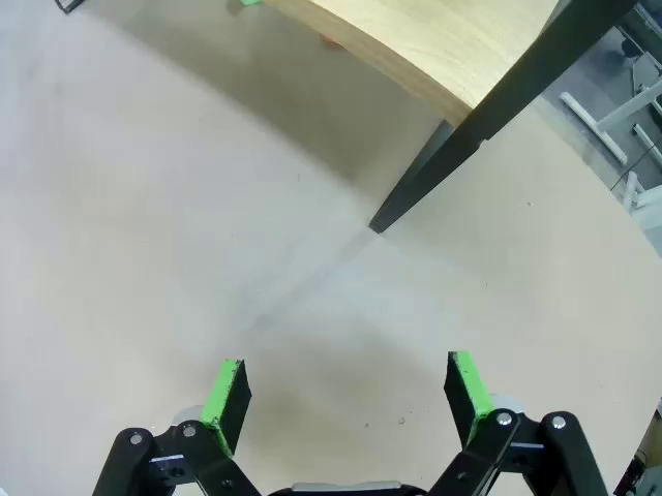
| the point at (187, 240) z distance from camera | 25.2 centimetres |
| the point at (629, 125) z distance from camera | 143.3 centimetres |
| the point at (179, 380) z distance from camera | 23.7 centimetres |
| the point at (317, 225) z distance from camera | 26.6 centimetres |
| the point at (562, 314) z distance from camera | 28.3 centimetres |
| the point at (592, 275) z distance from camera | 29.4 centimetres |
